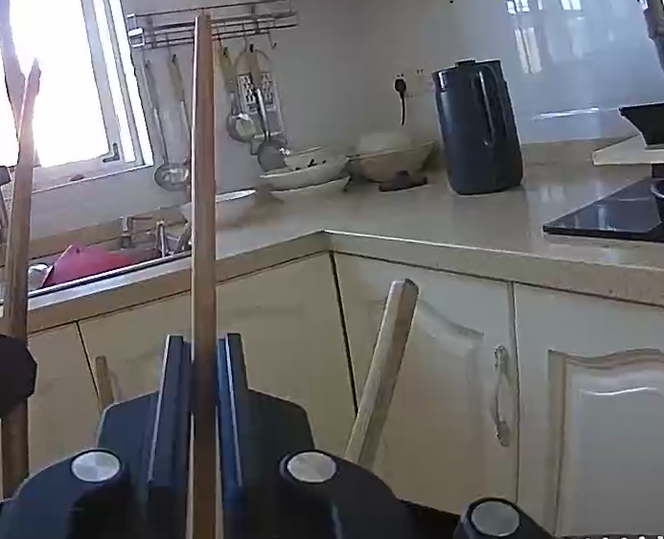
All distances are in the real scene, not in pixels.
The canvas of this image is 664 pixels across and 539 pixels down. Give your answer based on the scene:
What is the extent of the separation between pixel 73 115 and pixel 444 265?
1.063m

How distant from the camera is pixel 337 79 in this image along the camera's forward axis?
1570mm

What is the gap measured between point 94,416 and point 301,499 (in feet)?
2.744

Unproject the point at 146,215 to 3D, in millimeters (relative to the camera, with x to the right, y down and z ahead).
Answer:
(-423, -121, 1302)

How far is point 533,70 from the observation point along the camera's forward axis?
120.1cm

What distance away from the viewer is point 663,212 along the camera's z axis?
2.033 feet

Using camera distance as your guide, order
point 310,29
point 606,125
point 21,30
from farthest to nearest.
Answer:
point 310,29 > point 21,30 > point 606,125

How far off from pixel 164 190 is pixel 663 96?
1.128 meters

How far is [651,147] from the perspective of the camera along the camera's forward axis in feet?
1.927

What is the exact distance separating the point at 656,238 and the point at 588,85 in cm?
68.0

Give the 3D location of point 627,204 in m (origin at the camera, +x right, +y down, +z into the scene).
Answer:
(0.385, -0.071, 0.691)

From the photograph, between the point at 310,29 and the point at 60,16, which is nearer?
the point at 60,16

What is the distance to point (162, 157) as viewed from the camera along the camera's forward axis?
1.375m

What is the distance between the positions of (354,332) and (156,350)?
1.088 ft

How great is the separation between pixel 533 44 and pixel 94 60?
3.494 feet

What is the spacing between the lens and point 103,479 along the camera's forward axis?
7.3 centimetres

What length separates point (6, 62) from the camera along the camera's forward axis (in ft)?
4.043

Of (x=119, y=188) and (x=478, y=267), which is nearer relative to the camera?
(x=478, y=267)

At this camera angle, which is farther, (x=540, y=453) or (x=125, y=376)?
(x=125, y=376)

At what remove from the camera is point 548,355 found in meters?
0.631

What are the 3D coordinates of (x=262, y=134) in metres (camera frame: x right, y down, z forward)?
(-0.176, -0.347, 1.487)

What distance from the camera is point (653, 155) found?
0.575m

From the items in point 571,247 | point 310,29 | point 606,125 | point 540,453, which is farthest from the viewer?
point 310,29
